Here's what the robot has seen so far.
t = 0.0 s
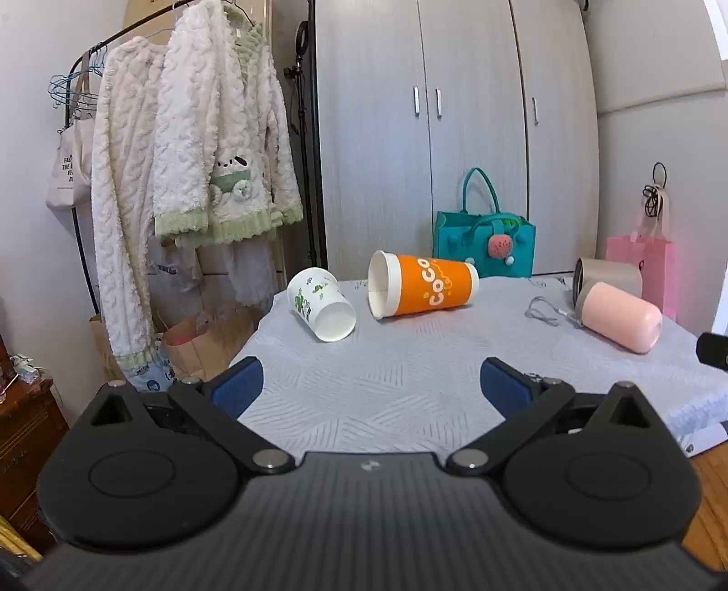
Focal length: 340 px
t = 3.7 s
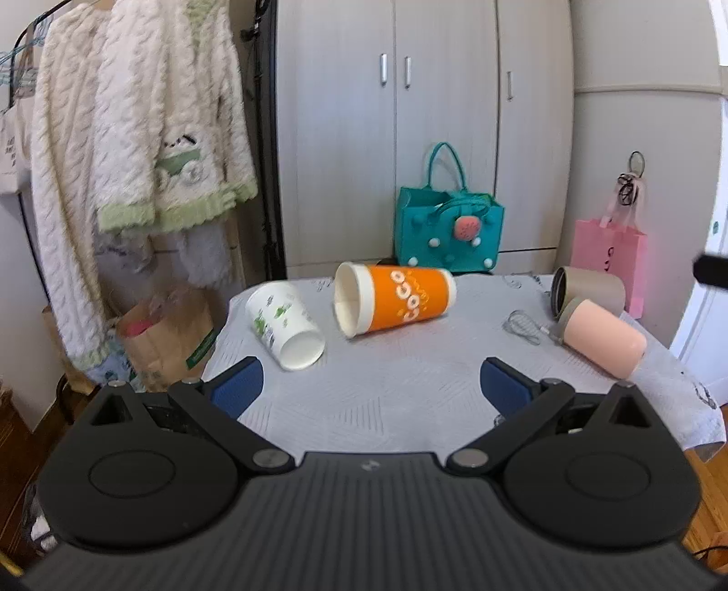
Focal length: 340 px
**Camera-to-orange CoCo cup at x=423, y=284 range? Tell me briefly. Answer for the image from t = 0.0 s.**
16.3 in from the camera.

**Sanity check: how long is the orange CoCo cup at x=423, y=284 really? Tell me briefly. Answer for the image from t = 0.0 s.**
About 6.1 in.

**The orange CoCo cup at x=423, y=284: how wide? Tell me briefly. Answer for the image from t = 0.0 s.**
I'd say 2.8 in.

